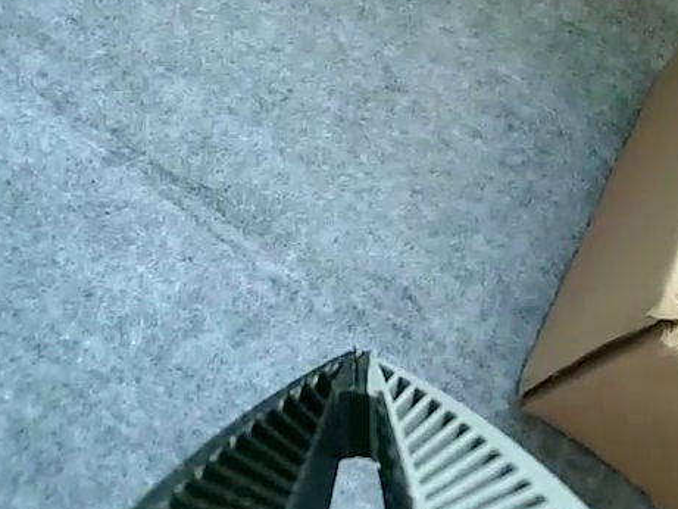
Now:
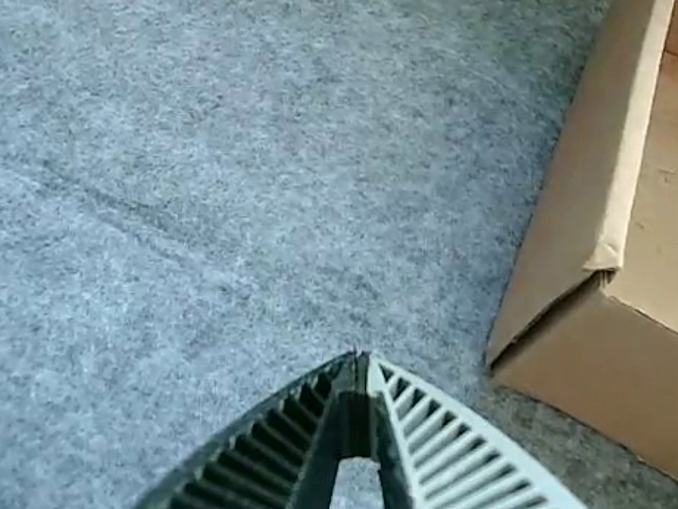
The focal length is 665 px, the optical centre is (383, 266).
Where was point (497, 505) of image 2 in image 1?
on the gripper
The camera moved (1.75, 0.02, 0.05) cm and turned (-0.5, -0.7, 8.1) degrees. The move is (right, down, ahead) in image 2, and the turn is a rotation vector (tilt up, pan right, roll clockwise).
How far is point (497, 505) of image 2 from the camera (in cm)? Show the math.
Match in image 1: it moves with the camera, so can't triangulate
Estimated depth ≈ 9.1 cm
